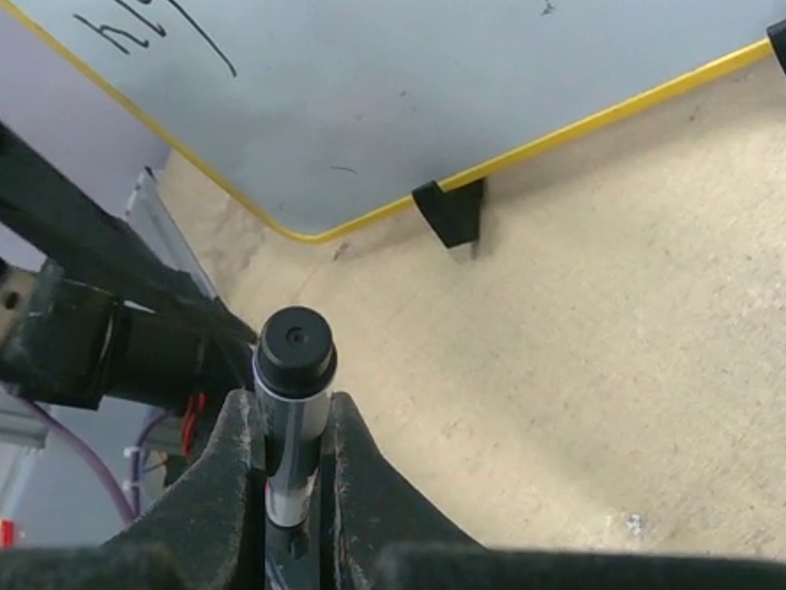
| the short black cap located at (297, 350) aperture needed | 1.0 cm. |
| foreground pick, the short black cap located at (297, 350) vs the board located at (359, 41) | The short black cap. |
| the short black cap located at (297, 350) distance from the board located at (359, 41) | 22.2 cm. |
